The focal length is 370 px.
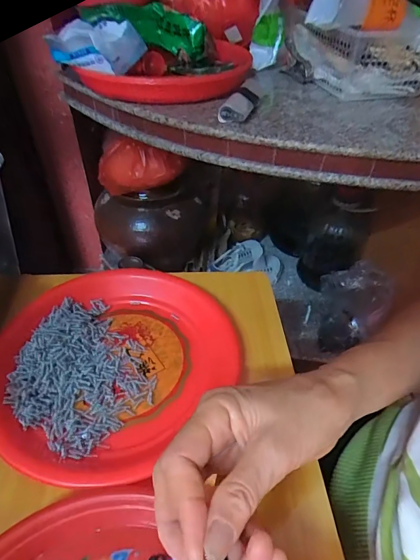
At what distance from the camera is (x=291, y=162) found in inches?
23.33

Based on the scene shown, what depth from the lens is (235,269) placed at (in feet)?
3.458

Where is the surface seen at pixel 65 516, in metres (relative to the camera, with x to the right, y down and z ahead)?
(-0.099, 0.163, 0.252)

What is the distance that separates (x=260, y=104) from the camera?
2.113 ft

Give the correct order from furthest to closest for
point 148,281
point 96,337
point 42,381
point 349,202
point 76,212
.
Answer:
1. point 76,212
2. point 349,202
3. point 148,281
4. point 96,337
5. point 42,381

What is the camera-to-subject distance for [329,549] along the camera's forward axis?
26.9 centimetres

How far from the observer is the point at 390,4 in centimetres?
63.3

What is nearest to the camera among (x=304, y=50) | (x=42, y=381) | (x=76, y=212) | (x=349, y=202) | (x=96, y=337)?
(x=42, y=381)

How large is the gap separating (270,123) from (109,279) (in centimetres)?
38.7

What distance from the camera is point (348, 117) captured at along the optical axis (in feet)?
2.155

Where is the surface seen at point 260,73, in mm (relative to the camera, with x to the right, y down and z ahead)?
(108, -444, 788)

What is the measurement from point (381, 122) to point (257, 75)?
0.937 feet

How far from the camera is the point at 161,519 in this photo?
190 millimetres

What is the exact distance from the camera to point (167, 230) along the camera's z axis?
2.998ft

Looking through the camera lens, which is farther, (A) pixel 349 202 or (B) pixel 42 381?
(A) pixel 349 202

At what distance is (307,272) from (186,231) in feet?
1.184

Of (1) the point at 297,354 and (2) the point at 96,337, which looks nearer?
(2) the point at 96,337

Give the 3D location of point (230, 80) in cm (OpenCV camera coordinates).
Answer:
(3.8, -36.4, 67.0)

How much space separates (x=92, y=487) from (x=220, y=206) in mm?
935

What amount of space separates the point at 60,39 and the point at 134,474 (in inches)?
26.19

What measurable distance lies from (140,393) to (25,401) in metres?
0.099

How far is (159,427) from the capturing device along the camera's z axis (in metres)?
0.318

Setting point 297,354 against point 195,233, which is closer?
point 297,354
